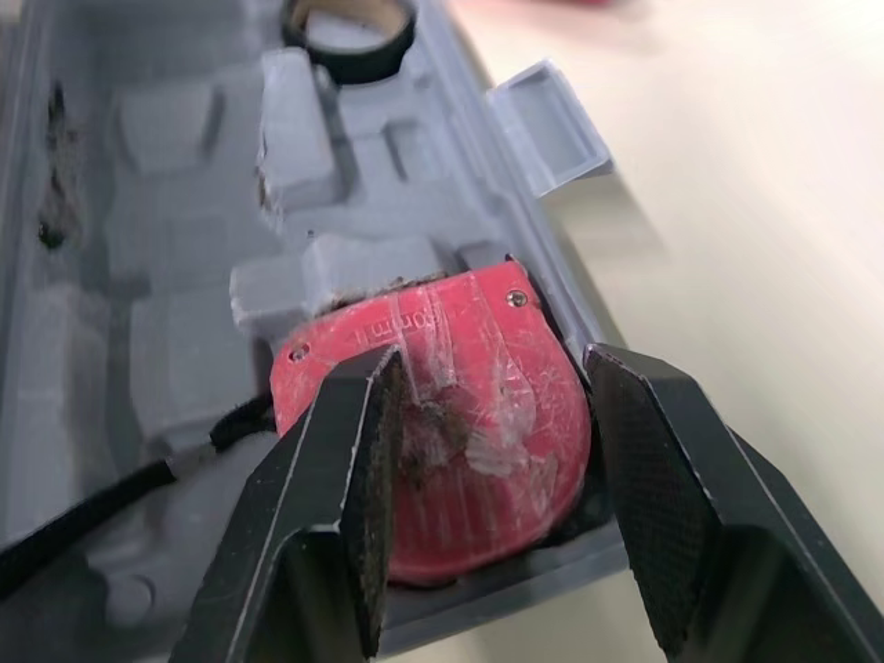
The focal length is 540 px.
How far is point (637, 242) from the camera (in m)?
0.152
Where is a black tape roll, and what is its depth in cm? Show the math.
Pixel: (376, 65)
Endpoints: (285, 42), (412, 42)
Apparent size = 412 − 285 = 127 px
True size ≈ 4.1 cm
Depth = focal length × true size ÷ apparent size = 540 × 4.1 ÷ 127 = 17.4 cm
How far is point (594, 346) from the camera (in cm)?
10.2
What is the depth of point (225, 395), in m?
0.119
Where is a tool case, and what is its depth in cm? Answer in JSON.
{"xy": [191, 176], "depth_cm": 14.8}
